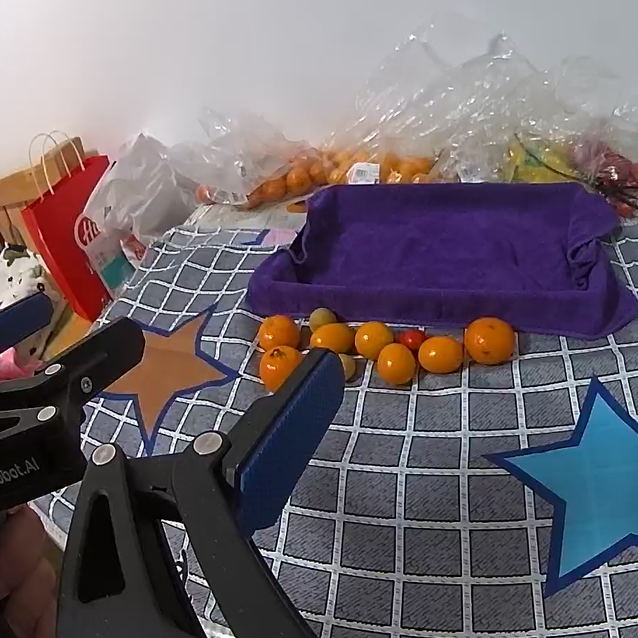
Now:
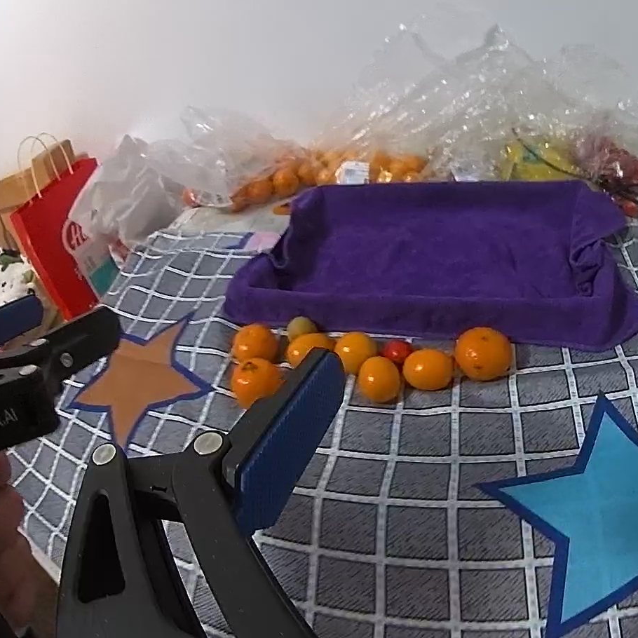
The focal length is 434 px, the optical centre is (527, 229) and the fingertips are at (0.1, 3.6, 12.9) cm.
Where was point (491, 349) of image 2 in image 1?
[497, 336]
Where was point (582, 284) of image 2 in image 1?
[579, 279]
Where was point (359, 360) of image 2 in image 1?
[378, 347]
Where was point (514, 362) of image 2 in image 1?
[517, 349]
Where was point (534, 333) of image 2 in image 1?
[535, 322]
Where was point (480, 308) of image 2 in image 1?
[486, 300]
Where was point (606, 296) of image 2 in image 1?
[599, 290]
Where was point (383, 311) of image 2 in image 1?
[397, 303]
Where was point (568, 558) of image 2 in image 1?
[565, 519]
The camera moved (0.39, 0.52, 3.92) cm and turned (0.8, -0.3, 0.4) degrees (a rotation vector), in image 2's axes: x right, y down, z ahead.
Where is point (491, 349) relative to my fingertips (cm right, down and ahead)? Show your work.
In image 1: (497, 336)
Lens distortion: small
Corrected for the turn = (497, 336) rotated by (-0.8, 0.3, -0.4) degrees = (500, 343)
Disparity in x = 500 - 491 = 9 px, too small to triangulate
Depth by eye ≈ 30.6 cm
Right of the camera ≈ -2.6 cm
Down from the camera ≈ 8.7 cm
Offset = (right, down, depth) - fingertips = (-2.6, 8.7, 30.6) - (0.1, 3.6, 12.9) = (-2.7, 5.1, 17.7) cm
Between the fingers? no
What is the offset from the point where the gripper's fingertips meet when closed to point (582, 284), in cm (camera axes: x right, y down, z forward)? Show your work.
In image 1: (579, 279)
Lens distortion: small
Corrected for the turn = (579, 279) rotated by (-0.8, 0.3, -0.4) degrees = (582, 285)
Disparity in y = 285 - 284 = 1 px, too small to triangulate
Depth by eye ≈ 38.0 cm
Right of the camera = (x - centre x) * depth / focal length = (582 - 527) * 38.0 / 434 = 4.8 cm
Down from the camera = (y - centre y) * depth / focal length = (284 - 229) * 38.0 / 434 = 4.8 cm
Offset = (right, down, depth) - fingertips = (4.8, 4.8, 38.0) - (0.1, 3.6, 12.9) = (4.7, 1.2, 25.1) cm
Between the fingers? no
